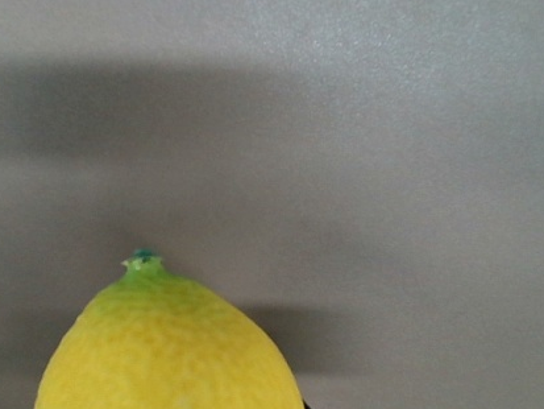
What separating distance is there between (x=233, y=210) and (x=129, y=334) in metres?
0.071

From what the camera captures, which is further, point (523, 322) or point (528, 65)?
point (523, 322)

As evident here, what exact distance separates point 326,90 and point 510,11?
0.060 meters

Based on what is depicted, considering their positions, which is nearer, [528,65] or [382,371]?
[528,65]

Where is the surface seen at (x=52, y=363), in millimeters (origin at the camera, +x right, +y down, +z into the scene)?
(-55, 39, 121)

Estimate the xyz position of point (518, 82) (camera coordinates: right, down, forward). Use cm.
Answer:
(7.8, -3.9, 17.1)

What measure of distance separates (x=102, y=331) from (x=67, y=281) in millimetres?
71

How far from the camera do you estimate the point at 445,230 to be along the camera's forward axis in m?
0.183

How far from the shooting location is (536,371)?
7.89 inches

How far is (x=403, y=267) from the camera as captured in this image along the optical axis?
18.5 cm

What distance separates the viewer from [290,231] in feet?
0.587

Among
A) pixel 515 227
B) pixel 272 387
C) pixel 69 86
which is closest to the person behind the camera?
pixel 272 387

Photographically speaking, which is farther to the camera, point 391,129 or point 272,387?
point 391,129

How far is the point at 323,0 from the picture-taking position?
160 millimetres

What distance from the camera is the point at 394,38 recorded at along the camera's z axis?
164 millimetres

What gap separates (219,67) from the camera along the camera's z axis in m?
0.163

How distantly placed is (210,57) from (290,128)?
35 mm

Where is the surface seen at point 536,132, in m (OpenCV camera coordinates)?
(0.086, -0.023, 0.176)

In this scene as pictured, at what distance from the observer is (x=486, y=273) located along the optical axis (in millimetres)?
188

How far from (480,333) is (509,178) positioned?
58 mm

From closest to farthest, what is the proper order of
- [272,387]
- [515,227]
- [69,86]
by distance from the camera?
[272,387]
[69,86]
[515,227]

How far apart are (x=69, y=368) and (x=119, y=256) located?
0.067 metres

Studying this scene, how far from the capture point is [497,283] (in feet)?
0.621
